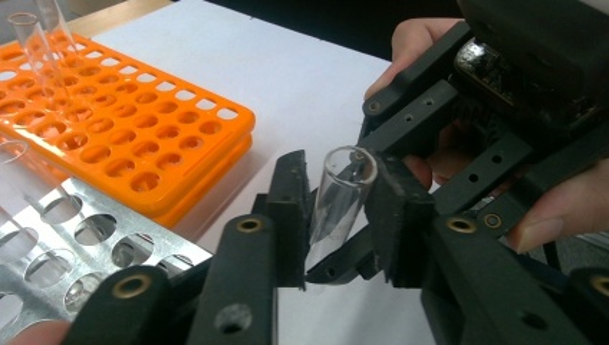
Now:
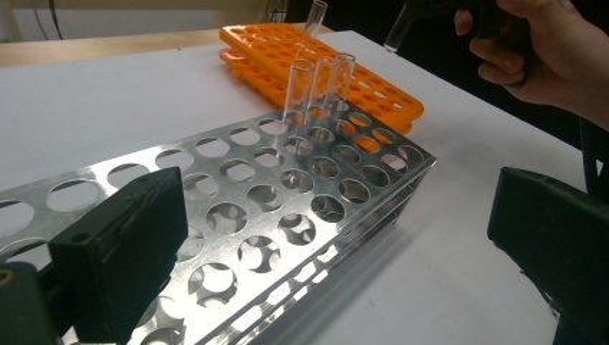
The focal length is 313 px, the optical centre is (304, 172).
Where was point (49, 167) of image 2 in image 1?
out of view
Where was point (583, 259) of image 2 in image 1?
on the gripper
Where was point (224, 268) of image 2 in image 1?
out of view
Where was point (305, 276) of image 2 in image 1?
out of view
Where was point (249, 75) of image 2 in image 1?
out of view
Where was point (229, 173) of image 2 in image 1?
out of view
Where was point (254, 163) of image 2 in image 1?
out of view
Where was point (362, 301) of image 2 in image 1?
out of view
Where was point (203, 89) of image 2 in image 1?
out of view
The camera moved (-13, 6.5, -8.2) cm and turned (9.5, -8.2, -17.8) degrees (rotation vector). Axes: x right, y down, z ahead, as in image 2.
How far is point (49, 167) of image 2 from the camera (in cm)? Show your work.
Match in image 1: out of view, so can't triangulate
Estimated depth ≈ 23.1 cm
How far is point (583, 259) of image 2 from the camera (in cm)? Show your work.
Match in image 1: it moves with the camera, so can't triangulate
Estimated depth ≈ 6.7 cm
